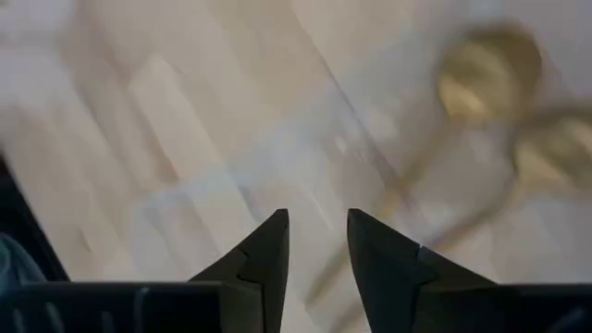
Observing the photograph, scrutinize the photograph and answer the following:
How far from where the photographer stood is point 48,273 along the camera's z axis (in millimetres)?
319

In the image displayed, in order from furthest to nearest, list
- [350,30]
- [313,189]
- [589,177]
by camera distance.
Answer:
[313,189] > [350,30] > [589,177]

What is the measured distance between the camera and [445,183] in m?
0.149

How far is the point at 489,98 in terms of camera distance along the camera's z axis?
134mm

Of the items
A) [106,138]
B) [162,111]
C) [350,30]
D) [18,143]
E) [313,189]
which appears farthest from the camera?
[18,143]

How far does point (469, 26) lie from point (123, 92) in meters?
0.232

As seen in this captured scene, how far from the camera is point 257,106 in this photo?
185 mm

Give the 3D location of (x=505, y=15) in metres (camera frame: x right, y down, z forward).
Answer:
(0.092, -0.066, 0.128)

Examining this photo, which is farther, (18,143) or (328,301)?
(18,143)

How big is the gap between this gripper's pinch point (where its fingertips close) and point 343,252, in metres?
0.078

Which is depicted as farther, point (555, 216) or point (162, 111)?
point (162, 111)

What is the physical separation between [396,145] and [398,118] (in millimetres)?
14

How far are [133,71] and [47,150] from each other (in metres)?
0.143

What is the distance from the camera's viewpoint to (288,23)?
6.63 inches

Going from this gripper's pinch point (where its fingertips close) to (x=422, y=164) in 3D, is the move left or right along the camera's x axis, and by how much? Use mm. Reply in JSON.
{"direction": "right", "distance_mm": 54}

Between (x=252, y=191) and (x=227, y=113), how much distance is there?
0.177ft

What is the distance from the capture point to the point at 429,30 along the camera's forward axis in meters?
0.141

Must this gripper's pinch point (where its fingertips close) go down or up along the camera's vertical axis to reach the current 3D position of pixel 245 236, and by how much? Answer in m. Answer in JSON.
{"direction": "down", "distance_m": 0.028}

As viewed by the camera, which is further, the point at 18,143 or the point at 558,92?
the point at 18,143

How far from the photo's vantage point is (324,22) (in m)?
0.160

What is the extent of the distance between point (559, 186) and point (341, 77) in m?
0.111

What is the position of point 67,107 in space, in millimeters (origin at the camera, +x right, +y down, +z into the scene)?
(-198, -53, 260)

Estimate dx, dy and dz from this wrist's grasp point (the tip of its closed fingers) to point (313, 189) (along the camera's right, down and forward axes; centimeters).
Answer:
(0.1, -0.6, 7.0)

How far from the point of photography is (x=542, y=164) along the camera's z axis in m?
0.130

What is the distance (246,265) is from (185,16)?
18.8cm

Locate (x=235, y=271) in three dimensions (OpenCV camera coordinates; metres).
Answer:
(-0.012, 0.021, 0.061)

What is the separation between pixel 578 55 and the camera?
0.121 meters
